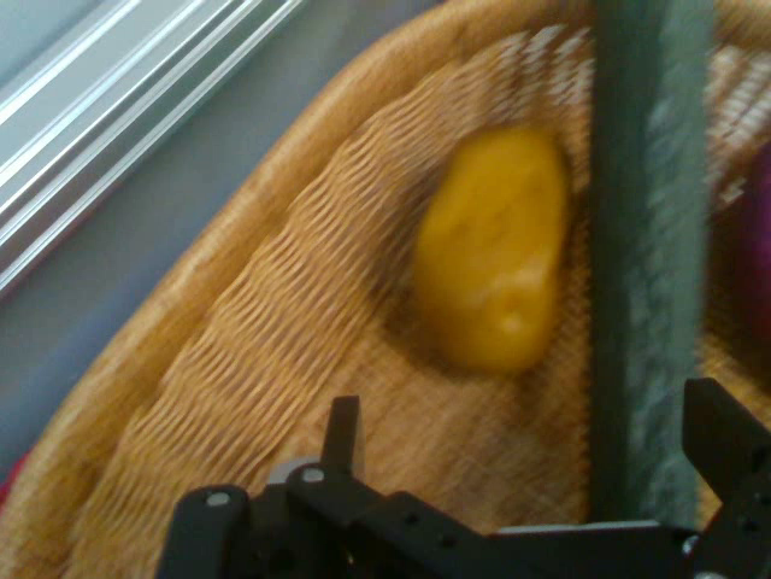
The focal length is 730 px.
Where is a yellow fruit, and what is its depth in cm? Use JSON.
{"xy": [495, 264], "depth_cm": 23.9}
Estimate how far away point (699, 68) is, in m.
0.226
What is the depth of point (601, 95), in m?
0.236
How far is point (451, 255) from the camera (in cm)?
24.2
